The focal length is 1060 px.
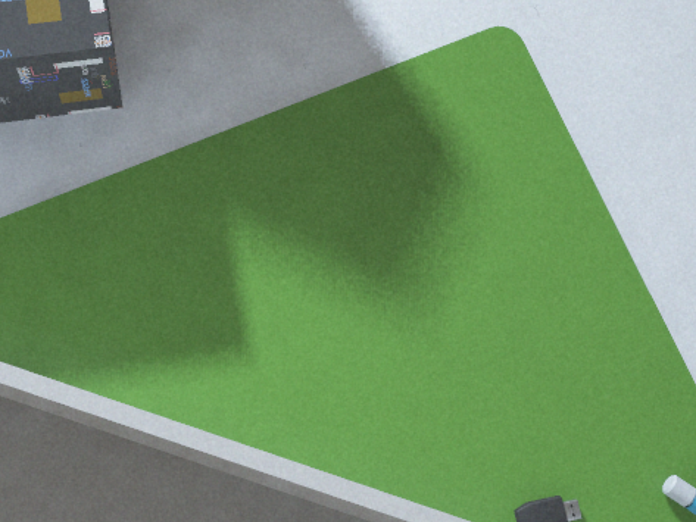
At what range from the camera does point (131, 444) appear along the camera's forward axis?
1.413 ft

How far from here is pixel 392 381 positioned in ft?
1.487

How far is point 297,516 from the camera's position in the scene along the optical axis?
43.6 centimetres

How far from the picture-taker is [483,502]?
17.70 inches

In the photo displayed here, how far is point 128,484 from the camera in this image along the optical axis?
1.403 feet

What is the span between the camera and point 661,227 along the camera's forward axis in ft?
1.604

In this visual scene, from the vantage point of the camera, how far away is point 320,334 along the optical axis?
1.484ft
